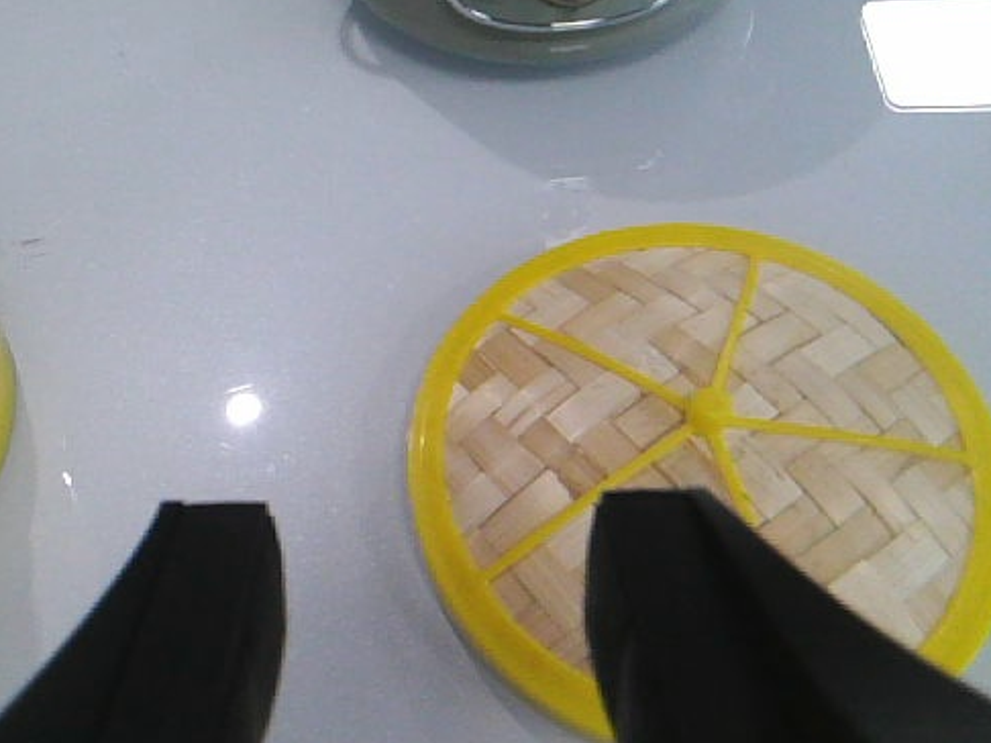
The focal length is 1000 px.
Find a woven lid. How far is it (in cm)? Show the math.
Location: (731, 362)
Opposite edges: (416, 522), (985, 411)
Span in pixels = sqrt((985 - 416)^2 + (522 - 411)^2) = 580 px
Actual span: about 21.8 cm
Depth = focal length * actual span / span in pixels = 1000 * 21.8 / 580 = 37.6 cm
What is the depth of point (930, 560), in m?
0.35
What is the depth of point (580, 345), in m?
0.40
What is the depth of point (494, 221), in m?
0.48
